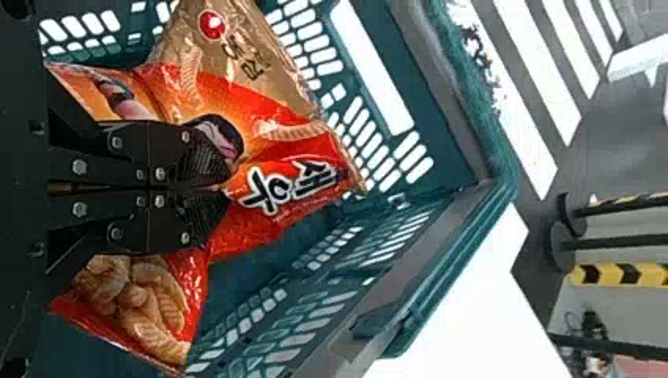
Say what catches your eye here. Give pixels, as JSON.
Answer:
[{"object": "snack bag", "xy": [274, 158]}]

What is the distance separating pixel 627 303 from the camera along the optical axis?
6.579ft

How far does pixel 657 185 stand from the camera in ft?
12.900

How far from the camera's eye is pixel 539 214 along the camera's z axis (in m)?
2.122

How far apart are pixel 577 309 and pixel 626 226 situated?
73.8 cm

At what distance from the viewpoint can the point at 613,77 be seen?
12.129ft

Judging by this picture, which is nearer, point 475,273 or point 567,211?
point 475,273

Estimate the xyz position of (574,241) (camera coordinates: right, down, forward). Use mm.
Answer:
(1485, 337, 2096)

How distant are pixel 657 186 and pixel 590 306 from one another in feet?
9.310

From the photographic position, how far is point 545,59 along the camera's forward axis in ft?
9.000

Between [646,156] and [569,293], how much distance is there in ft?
9.661

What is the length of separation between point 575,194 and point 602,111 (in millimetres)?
1389

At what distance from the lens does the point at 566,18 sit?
326.0cm

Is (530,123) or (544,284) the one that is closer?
(544,284)

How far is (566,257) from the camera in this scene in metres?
2.123

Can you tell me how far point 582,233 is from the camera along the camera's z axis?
2357 mm

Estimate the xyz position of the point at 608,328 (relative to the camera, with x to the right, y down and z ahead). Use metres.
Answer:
(1.766, 0.908, 2.176)

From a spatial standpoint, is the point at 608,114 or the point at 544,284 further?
the point at 608,114
